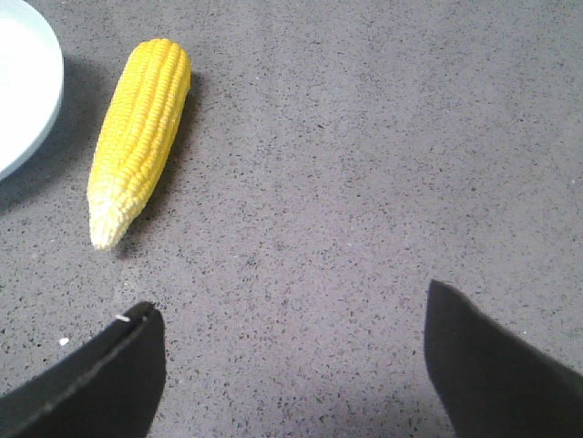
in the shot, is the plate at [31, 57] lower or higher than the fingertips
higher
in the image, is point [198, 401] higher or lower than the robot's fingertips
lower
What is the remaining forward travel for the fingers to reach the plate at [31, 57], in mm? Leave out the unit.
316
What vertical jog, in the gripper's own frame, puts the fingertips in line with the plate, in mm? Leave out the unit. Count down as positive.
-56
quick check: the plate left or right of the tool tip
left
